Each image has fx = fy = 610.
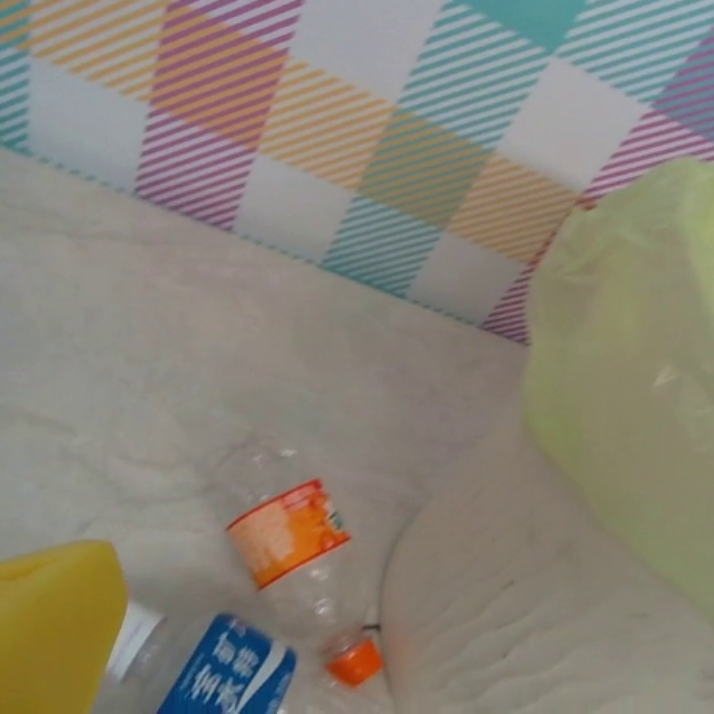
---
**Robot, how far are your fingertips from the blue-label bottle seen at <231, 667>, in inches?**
9.1 inches

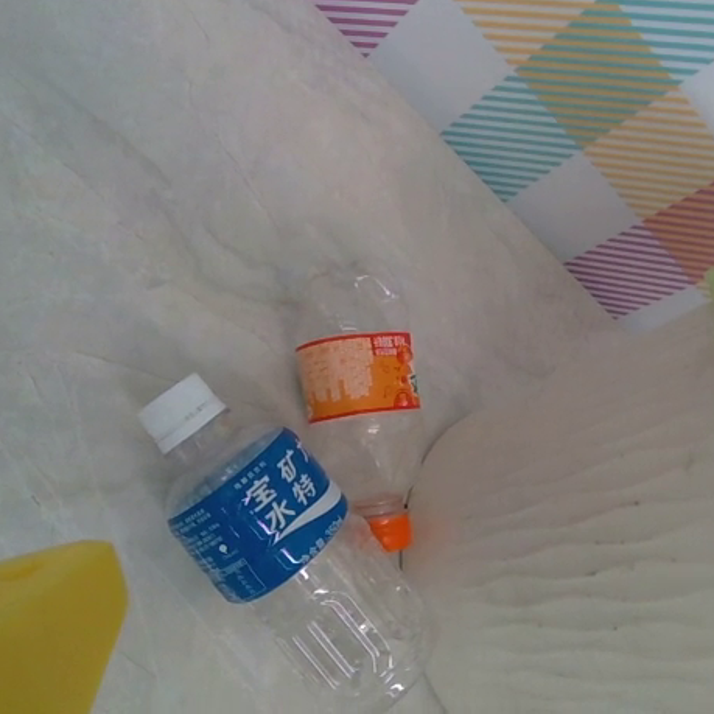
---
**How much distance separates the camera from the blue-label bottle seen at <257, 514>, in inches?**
9.3 inches

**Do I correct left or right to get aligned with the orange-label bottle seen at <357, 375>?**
Left

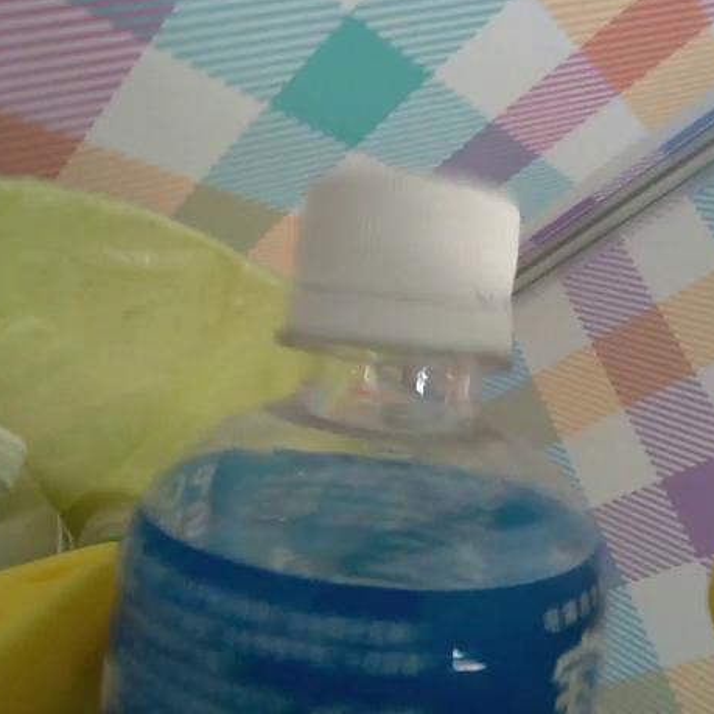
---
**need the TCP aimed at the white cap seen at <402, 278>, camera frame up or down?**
Up

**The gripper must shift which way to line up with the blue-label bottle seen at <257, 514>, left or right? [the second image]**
Left

